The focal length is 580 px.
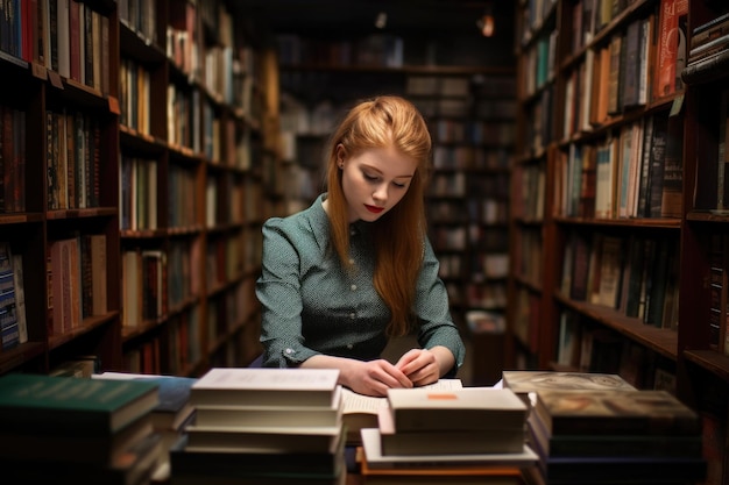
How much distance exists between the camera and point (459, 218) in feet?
18.4

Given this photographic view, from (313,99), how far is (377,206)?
4567mm

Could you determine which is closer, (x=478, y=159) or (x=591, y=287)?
(x=591, y=287)

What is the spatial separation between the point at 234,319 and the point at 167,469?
337 centimetres

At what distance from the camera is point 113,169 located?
5.96 feet

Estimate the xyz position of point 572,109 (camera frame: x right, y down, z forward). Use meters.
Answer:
(0.91, -0.58, 2.55)

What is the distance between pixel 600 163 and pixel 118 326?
1780 mm

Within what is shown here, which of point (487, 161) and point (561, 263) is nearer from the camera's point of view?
point (561, 263)

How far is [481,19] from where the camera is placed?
18.0 ft

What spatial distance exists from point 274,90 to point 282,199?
1023 mm

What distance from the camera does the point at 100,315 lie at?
5.83 feet

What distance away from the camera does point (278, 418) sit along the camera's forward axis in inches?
31.1

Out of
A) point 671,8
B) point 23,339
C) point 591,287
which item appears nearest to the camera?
point 23,339

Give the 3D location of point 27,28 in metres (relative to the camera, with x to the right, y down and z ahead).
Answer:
(-0.76, -0.48, 1.31)

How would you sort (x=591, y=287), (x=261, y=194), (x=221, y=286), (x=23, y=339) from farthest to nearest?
(x=261, y=194) → (x=221, y=286) → (x=591, y=287) → (x=23, y=339)

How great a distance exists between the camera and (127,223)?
6.89 feet

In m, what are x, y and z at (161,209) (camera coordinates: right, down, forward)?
(-0.83, -0.13, 2.38)

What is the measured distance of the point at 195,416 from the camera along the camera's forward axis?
87 centimetres

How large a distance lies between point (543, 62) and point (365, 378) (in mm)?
2618

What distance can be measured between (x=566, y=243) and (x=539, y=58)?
3.91 ft

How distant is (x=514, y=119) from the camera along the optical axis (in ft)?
18.1

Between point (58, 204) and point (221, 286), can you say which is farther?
point (221, 286)

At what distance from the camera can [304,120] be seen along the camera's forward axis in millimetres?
5543
